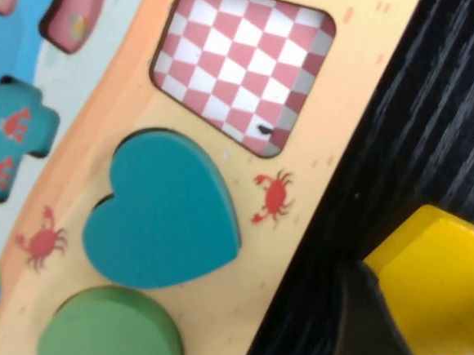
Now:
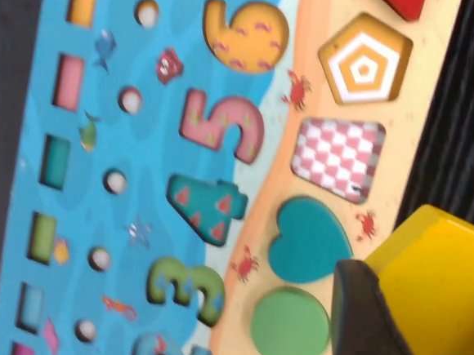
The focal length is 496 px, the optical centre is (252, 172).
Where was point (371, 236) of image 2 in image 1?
[278, 216]
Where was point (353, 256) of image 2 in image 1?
[241, 244]
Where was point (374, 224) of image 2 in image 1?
[287, 197]
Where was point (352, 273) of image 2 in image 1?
on the gripper
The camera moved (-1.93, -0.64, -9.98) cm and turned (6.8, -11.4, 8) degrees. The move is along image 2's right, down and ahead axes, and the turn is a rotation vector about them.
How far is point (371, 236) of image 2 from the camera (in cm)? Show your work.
In image 1: (278, 216)
Lens distortion: small
With the camera's turn undone = (278, 216) rotated by (-6.8, 11.4, -8) degrees = (391, 267)
Disparity in y = 267 - 236 = 31 px
Pixels from centre = 267 - 172 = 95 px
Depth = (focal length * move down - pixels from centre * move ahead) / disparity = (496 * (-0.64) - 95 * (-9.98)) / 31 = (-317.44 - (-948.1)) / 31 = 630.66 / 31 = 20.3 cm
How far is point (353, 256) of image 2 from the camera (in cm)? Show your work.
In image 1: (241, 244)
Lens distortion: small
With the camera's turn undone = (241, 244) rotated by (-6.8, 11.4, -8) degrees = (356, 301)
Disparity in y = 301 - 256 = 45 px
Pixels from centre = 301 - 172 = 129 px
Depth = (focal length * move down - pixels from centre * move ahead) / disparity = (496 * (-0.64) - 129 * (-9.98)) / 45 = (-317.44 - (-1287.42)) / 45 = 969.98 / 45 = 21.6 cm
